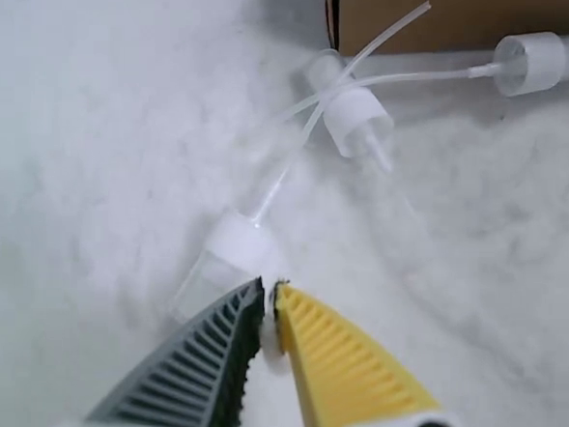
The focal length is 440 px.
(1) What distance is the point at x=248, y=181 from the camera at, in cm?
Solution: The point at x=248, y=181 has a depth from the camera of 17.2 centimeters.
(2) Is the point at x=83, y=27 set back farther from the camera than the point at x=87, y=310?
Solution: Yes
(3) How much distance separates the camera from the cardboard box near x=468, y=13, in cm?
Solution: From where the picture was taken, the cardboard box near x=468, y=13 is about 17.2 centimeters away.
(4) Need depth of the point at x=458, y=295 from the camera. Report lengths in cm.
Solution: From the lens, the point at x=458, y=295 is about 15.7 centimeters away.
